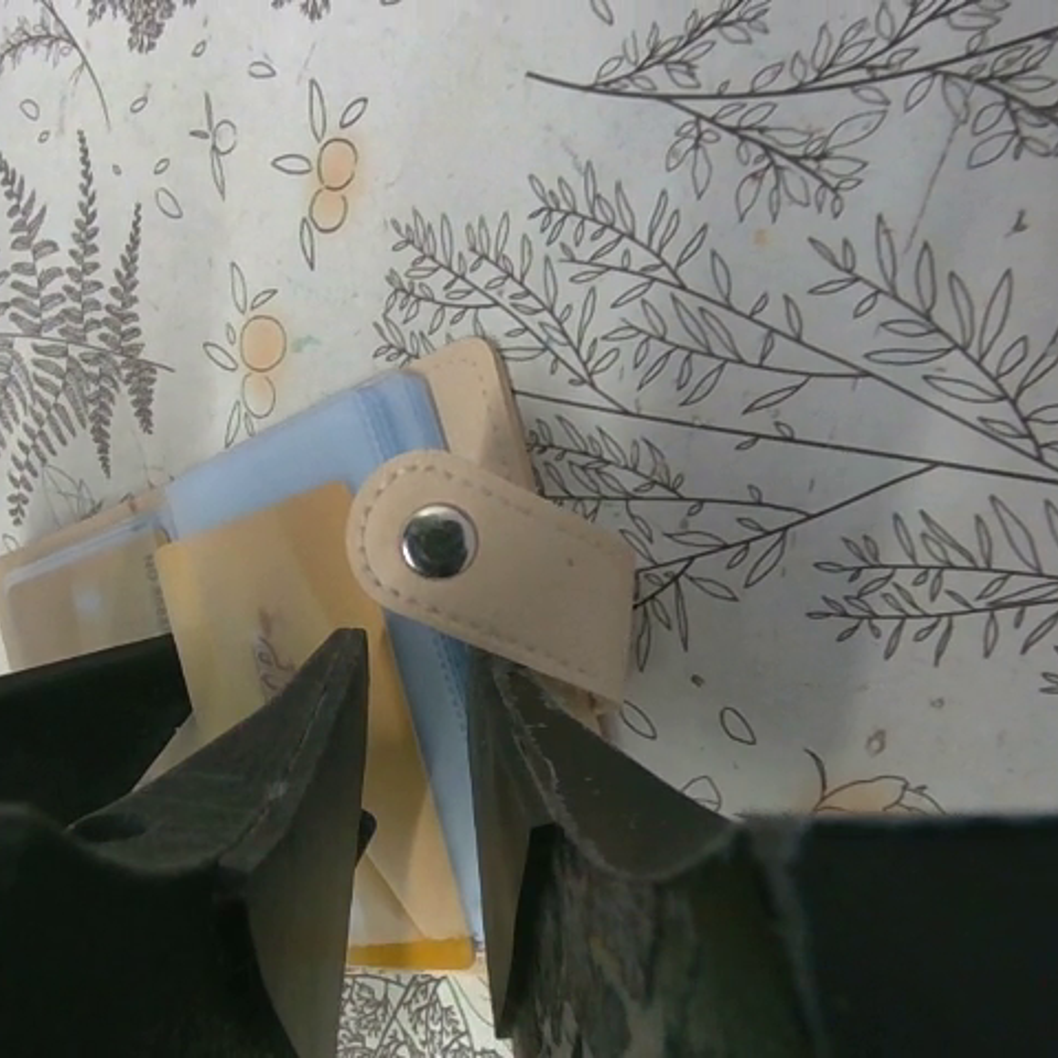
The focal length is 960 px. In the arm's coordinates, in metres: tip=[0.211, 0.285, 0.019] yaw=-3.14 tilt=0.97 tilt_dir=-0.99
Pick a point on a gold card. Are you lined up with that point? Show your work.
Gold card: pixel (258, 585)
Spot straight below the gripper: (444, 649)
Offset right in the image ≈ -0.039 m
Offset up in the image ≈ 0.008 m
Image right, in the arm's axes = (cos(yaw), sin(yaw)) = (cos(-3.14), sin(-3.14)) = (-1.000, -0.002)
Image up, in the arm's axes = (-sin(yaw), cos(yaw)) = (0.002, -1.000)
Move = offset right × image right + offset up × image up = -0.039 × (-1.000, -0.002) + 0.008 × (0.002, -1.000) = (0.039, -0.008) m
Target = tip + move = (0.211, 0.285) + (0.039, -0.008) = (0.250, 0.277) m
Length of the move = √(0.039² + (-0.008)²) = 0.040 m
Lined up (within 0.02 m)? 0.040 ≥ 0.02, so no
